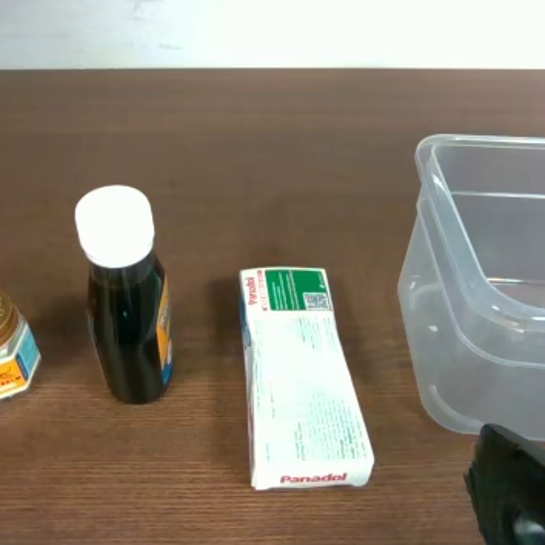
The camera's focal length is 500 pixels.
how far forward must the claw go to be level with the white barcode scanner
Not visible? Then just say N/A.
N/A
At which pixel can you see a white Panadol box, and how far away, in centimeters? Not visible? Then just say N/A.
x=302, y=377, 24.0 cm
